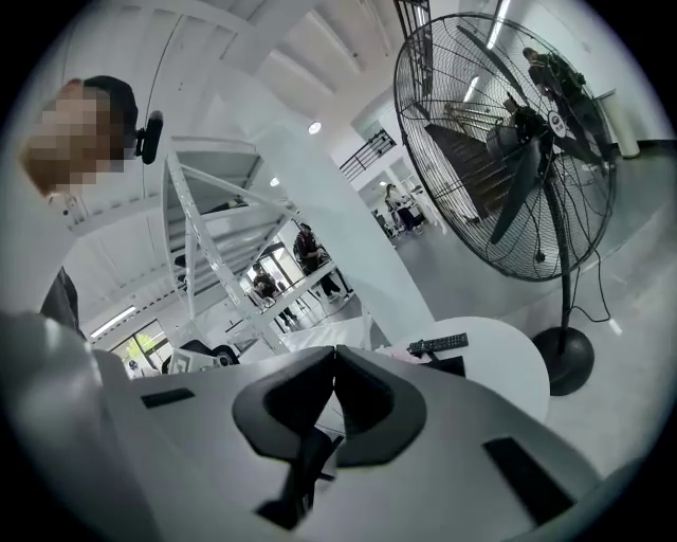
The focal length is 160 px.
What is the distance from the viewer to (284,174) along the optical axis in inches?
27.13

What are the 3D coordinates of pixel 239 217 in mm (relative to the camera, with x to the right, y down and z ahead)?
(-446, -229, 629)

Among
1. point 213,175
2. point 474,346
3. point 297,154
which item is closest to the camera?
point 474,346

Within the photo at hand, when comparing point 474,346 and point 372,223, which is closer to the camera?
point 474,346

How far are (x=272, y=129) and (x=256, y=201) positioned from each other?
15.61 inches

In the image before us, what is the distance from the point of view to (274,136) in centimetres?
62.6

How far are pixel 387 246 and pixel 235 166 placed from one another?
3.381 feet

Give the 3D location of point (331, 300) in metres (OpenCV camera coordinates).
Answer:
(-0.160, 0.642, 3.223)

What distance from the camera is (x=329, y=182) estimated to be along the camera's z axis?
2.207ft

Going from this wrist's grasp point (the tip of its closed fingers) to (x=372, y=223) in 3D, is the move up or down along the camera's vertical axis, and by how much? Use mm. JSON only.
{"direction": "up", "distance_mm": 270}

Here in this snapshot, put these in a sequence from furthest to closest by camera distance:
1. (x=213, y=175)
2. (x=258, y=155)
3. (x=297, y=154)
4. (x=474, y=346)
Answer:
1. (x=258, y=155)
2. (x=213, y=175)
3. (x=297, y=154)
4. (x=474, y=346)

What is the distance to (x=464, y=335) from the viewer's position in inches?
14.22

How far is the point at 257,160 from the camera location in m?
0.874

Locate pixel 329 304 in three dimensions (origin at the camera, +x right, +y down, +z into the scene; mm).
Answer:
(-204, 733, 3234)

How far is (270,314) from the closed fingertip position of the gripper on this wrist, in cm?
45.8

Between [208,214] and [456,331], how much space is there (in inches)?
36.22

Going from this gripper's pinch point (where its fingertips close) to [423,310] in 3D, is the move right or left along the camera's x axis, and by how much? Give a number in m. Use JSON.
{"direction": "right", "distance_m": 0.468}

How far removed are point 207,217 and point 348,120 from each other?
652.4cm

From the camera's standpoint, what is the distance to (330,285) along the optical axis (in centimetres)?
319.7

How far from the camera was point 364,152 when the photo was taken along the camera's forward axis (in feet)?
16.455

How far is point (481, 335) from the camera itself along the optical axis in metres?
0.334

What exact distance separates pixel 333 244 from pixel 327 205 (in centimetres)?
17.5

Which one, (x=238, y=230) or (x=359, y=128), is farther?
(x=359, y=128)

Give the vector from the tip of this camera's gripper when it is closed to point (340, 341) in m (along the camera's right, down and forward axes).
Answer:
(0.011, 0.390, 0.818)

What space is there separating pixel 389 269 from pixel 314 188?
50.9 centimetres

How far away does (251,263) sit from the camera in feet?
4.507

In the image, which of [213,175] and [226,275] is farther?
[213,175]
